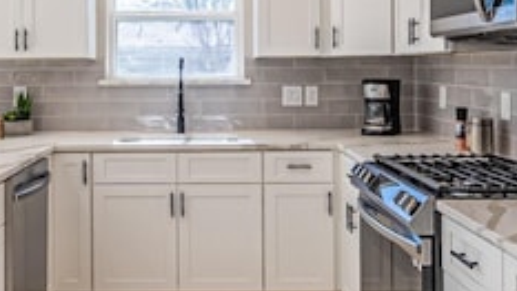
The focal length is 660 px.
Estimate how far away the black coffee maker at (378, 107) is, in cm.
360.4
